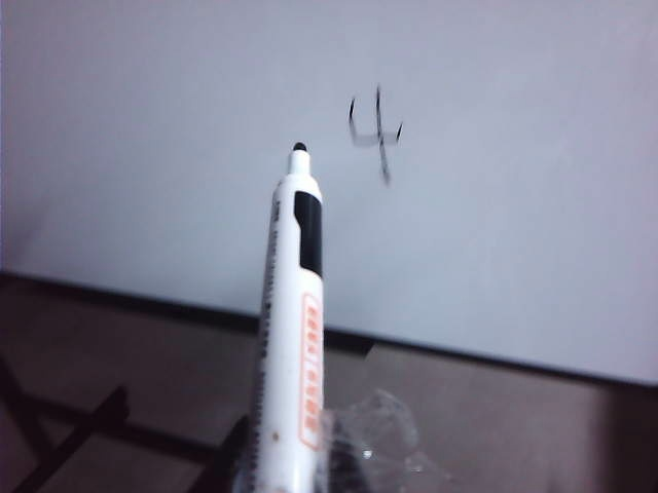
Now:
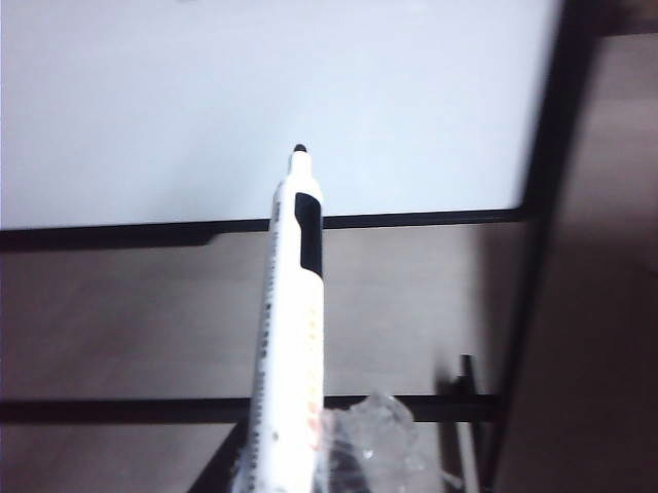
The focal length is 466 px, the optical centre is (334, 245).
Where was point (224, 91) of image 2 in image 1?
[409, 246]
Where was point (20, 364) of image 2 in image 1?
[155, 395]
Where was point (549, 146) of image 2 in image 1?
out of view
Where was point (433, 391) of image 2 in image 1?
out of view
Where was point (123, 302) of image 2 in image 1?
[248, 358]
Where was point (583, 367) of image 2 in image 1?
out of view
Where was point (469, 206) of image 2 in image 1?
[617, 378]
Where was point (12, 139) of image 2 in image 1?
[237, 248]
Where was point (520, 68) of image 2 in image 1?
out of view
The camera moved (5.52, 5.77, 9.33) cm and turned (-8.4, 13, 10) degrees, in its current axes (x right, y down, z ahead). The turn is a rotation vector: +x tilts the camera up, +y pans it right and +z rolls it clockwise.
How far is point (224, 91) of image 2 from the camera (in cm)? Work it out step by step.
Same point in image 1: (409, 246)
Lens distortion: small
Corrected for the turn = (409, 246) rotated by (8.4, -13, -10) degrees = (296, 174)
Disparity in y = 174 − 91 = 83 px
Pixels from centre = 174 − 245 = -71 px
Depth = (focal length × move down − pixels from centre × move ahead) / disparity = (466 × 5.77 − (-71) × 9.33) / 83 = (2688.82 − (-662.43)) / 83 = 3351.25 / 83 = 40.4 cm
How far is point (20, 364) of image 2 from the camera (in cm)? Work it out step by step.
Same point in image 1: (155, 395)
Lens distortion: small
Corrected for the turn = (155, 395) rotated by (8.4, -13, -10) degrees = (58, 375)
Disparity in x = 58 − 20 = 38 px
Pixels from centre = 58 − 334 = -276 px
Depth = (focal length × move right − pixels from centre × move ahead) / disparity = (466 × 5.52 − (-276) × 9.33) / 38 = (2572.32 − (-2575.08)) / 38 = 5147.4 / 38 = 135.5 cm
